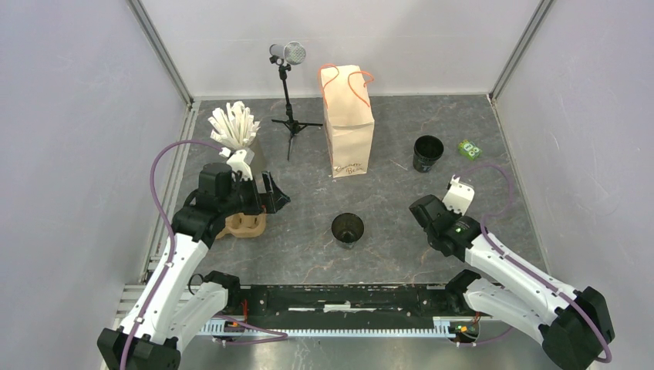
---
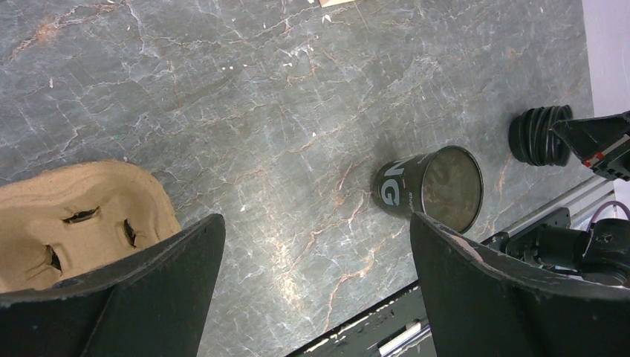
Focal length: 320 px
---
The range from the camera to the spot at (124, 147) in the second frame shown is 10.2 in.
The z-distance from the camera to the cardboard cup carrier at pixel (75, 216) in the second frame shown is 8.4 in.
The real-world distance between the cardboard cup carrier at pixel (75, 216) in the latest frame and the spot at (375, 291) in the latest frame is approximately 12.1 in.
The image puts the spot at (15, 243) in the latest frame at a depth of 7.4 in.
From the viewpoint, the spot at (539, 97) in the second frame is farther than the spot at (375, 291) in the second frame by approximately 6.4 in.
